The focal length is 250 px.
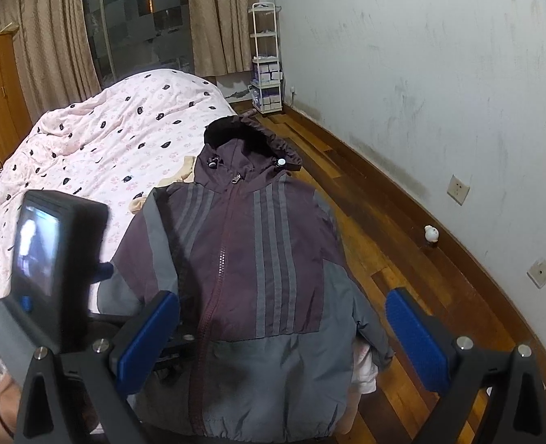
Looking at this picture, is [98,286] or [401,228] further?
[401,228]

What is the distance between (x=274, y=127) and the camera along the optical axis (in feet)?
6.24

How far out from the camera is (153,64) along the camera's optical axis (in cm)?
171.1

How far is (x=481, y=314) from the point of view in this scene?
26.23 inches

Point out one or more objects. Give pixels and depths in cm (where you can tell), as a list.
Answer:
- dark window (139, 5)
- white wire shelf (267, 59)
- jacket (243, 269): 29.0 cm
- bed (86, 155): 69.3 cm
- scuffed white wall (451, 66): 56.8 cm

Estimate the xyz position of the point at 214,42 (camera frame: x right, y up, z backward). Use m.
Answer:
(-0.510, 1.509, -1.685)

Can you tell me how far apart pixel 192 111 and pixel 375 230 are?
0.90 m

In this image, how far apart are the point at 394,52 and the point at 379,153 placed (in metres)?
0.52

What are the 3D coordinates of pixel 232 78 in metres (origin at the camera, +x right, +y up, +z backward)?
(-0.385, 1.329, -2.048)

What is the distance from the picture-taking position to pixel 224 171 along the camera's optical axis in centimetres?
42.6

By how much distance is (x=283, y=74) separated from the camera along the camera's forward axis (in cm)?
187.1

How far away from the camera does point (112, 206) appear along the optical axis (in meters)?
0.47

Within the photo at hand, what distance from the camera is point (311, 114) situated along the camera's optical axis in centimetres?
170.9

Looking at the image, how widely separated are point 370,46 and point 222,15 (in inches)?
54.82

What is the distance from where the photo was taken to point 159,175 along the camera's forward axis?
0.53 meters

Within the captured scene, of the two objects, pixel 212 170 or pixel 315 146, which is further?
pixel 315 146

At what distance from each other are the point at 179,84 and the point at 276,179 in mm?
789
